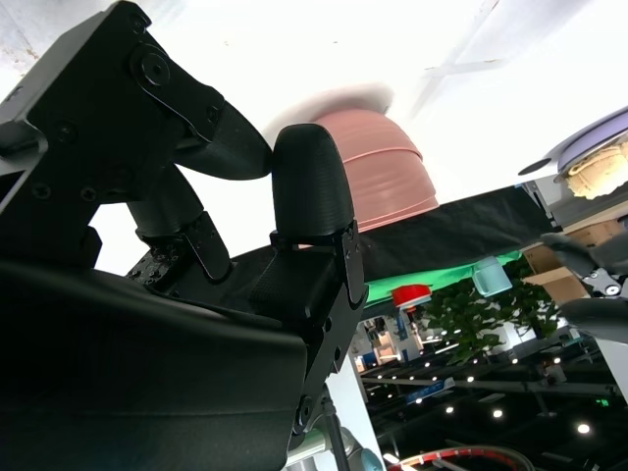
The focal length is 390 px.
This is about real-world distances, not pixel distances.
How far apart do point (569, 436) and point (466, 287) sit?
2006mm

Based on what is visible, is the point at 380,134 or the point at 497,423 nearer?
the point at 380,134

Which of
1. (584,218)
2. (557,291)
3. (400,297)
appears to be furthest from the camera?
(557,291)

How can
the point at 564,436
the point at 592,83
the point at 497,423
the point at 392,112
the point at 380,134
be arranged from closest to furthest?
the point at 380,134 → the point at 392,112 → the point at 592,83 → the point at 564,436 → the point at 497,423

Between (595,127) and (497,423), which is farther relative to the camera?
(497,423)

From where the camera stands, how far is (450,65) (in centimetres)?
31.9

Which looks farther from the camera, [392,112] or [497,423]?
[497,423]

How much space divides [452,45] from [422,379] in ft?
20.08

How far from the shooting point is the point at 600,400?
4090mm

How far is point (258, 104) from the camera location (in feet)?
0.92

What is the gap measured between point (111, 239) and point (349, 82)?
294 millimetres

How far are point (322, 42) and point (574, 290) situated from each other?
2171 mm

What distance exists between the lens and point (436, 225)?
0.95 metres

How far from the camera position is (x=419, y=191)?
29.9 centimetres

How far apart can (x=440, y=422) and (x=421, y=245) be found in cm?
522.8

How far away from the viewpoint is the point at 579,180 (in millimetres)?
656

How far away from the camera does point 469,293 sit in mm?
3640

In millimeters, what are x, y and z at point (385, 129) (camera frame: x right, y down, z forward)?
(54, -86, 305)

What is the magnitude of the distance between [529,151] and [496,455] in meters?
4.62

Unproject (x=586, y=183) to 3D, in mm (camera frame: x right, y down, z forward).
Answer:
(459, -93, 651)

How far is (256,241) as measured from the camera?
60.3cm

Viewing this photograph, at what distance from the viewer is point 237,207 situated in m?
0.45

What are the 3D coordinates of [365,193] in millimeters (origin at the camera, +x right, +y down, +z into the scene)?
(37, -34, 296)
